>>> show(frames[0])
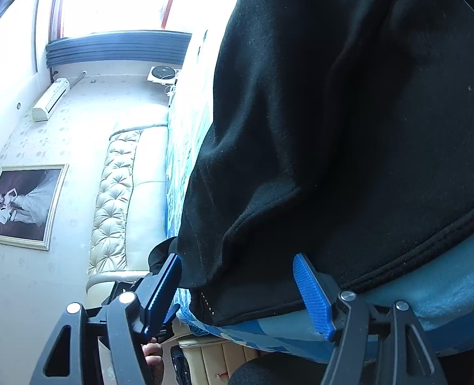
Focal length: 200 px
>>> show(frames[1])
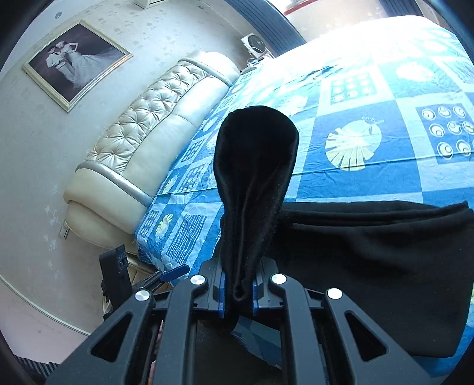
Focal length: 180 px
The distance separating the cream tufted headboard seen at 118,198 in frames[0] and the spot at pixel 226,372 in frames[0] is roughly 130.3 centimeters.
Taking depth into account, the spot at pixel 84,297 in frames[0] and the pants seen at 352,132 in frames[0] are 161.8 centimeters apart.
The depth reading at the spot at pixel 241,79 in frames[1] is 138.7 centimeters.
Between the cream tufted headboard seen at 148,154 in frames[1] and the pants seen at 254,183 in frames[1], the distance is 111.5 centimeters.
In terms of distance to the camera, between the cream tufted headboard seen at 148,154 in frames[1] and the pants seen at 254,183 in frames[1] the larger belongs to the cream tufted headboard.
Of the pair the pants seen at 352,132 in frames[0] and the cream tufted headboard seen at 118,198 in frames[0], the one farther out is the cream tufted headboard.
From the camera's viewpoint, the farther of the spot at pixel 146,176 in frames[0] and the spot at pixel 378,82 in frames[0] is the spot at pixel 146,176 in frames[0].
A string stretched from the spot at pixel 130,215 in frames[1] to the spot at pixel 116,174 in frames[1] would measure 26.4 centimeters.
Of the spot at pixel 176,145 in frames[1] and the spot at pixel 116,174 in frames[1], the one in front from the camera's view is the spot at pixel 116,174 in frames[1].
